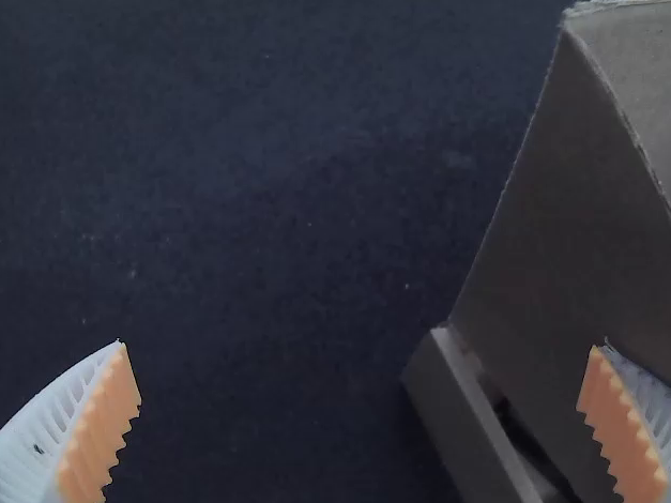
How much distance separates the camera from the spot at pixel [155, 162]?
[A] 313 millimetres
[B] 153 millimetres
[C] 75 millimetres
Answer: [A] 313 millimetres
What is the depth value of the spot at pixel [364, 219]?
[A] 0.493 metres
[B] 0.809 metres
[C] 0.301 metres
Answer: [C] 0.301 metres
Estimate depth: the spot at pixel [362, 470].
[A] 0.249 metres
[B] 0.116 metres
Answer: [A] 0.249 metres
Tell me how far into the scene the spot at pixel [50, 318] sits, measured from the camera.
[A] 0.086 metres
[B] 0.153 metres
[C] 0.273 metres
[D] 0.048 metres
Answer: [C] 0.273 metres
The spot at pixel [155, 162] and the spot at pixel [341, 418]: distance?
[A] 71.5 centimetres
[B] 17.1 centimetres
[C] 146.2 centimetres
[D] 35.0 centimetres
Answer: [B] 17.1 centimetres
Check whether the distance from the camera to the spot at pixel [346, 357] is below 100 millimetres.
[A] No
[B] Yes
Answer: [A] No
